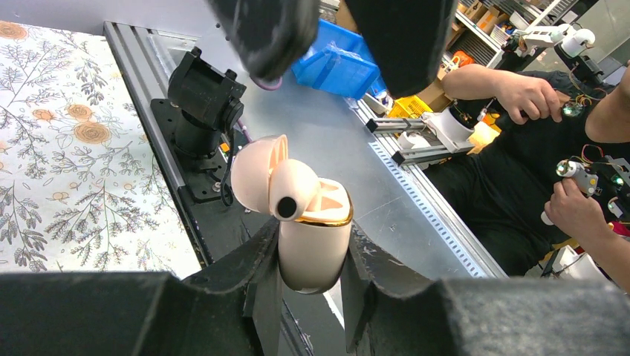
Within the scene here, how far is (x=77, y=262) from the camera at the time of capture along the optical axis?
1.046 feet

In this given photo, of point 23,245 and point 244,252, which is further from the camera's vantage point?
point 23,245

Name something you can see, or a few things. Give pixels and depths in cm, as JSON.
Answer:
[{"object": "lid", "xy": [257, 170], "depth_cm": 9.4}, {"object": "charging case", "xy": [313, 259], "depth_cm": 9.2}]

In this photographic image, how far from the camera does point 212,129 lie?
1.427 ft

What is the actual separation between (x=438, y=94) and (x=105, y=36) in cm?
295.8

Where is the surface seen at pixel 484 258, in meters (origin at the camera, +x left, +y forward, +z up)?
(-0.369, 0.696, -0.169)

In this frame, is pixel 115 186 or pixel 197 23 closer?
pixel 115 186

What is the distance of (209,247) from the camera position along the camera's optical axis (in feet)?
1.304

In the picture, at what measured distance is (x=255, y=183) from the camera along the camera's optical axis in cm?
9.3

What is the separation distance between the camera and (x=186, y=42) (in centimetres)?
65.8

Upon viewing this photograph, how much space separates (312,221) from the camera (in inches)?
3.52

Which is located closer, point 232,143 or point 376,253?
point 376,253

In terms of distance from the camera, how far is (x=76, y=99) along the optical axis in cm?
44.0

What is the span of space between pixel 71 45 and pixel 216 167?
30.9 centimetres

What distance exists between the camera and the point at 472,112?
0.935m

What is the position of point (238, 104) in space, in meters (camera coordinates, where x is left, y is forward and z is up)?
(0.099, 0.403, 0.098)

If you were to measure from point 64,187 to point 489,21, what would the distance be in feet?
13.166

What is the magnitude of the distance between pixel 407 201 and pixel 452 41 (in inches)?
147.84
